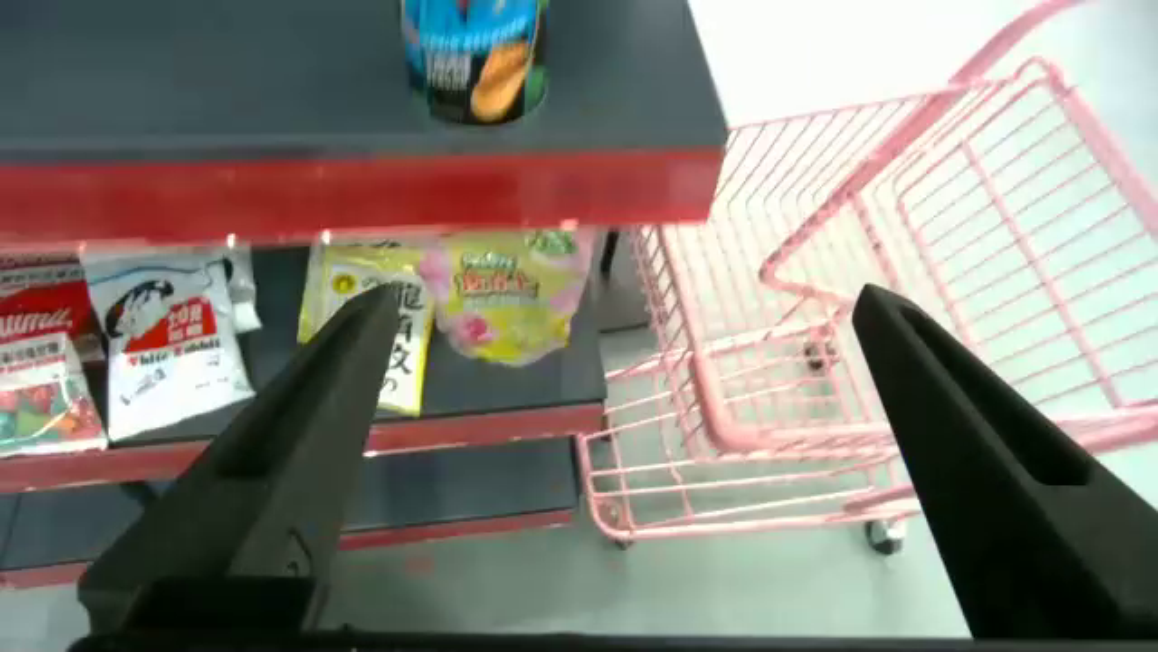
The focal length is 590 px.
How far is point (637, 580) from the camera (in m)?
1.115
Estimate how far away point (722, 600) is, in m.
1.115
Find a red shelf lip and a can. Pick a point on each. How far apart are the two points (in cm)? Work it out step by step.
Red shelf lip: at (118, 205), depth ≈ 27.4 cm
Can: at (473, 38), depth ≈ 24.0 cm
Gap across the image ≈ 18.4 cm
Depth gap = 27.4 − 24.0 = 3.4 cm
Straight-line distance = √(gap across the image² + depth gap²) = √(18.4² + 3.4²) = 18.7 cm
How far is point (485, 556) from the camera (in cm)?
110.3
